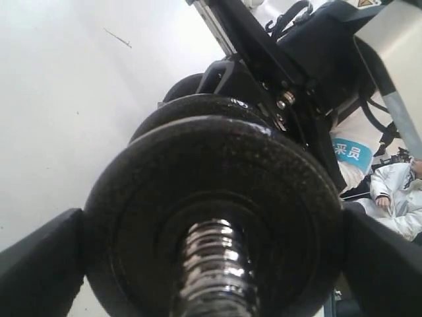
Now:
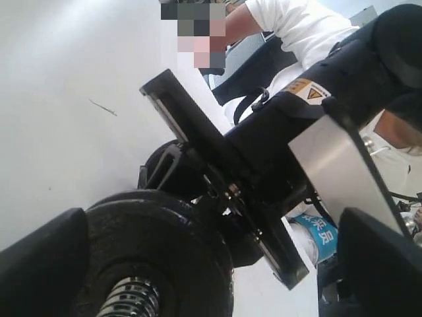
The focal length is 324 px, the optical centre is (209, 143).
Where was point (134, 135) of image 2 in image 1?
[150, 69]
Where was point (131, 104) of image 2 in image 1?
[144, 37]
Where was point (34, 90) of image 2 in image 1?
[51, 15]
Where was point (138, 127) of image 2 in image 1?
[153, 61]
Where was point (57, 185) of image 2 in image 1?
[84, 112]
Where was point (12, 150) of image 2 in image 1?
[38, 74]
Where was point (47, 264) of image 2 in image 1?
on the gripper
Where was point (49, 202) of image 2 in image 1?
[78, 127]
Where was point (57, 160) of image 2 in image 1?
[81, 88]
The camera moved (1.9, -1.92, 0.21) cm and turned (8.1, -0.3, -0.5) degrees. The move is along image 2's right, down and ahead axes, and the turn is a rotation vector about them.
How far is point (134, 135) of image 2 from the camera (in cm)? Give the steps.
In image 1: (150, 69)
Lens distortion: small
With the camera's turn undone = (150, 69) rotated by (-8.1, 0.3, 0.5) degrees = (153, 116)
Disparity in x = 153 - 134 = 19 px
Pixels from centre = 153 - 209 = -56 px
Depth = (focal length * move right - pixels from centre * move ahead) / disparity = (324 * 1.9 - (-56) * 0.21) / 19 = (615.6 - (-11.76)) / 19 = 627.36 / 19 = 33.0 cm
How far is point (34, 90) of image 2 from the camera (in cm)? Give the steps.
In image 1: (51, 15)
Lens distortion: small
With the camera's turn undone = (51, 15) rotated by (-8.1, 0.3, 0.5) degrees = (61, 64)
Disparity in x = 61 - 34 = 27 px
Pixels from centre = 61 - 209 = -148 px
Depth = (focal length * move right - pixels from centre * move ahead) / disparity = (324 * 1.9 - (-148) * 0.21) / 27 = (615.6 - (-31.08)) / 27 = 646.68 / 27 = 24.0 cm
